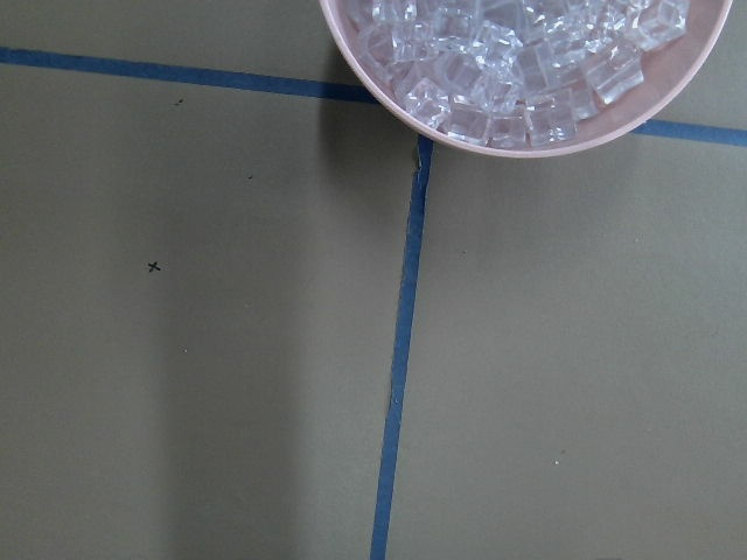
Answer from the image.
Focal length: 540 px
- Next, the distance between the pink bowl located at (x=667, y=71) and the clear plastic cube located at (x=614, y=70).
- I get 0.026 m.
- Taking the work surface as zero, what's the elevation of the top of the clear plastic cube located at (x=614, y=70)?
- Its top is 0.062 m up.
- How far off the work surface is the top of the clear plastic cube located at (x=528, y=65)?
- It reaches 0.059 m.
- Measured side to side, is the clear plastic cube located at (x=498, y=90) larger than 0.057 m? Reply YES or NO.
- NO
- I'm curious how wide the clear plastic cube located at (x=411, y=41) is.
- I'd put it at 0.021 m.
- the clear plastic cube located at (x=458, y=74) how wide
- That'd be about 0.025 m.
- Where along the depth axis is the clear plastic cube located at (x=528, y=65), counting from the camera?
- The depth is 0.292 m.
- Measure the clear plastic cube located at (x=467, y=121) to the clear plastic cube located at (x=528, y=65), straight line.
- My estimate is 0.045 m.
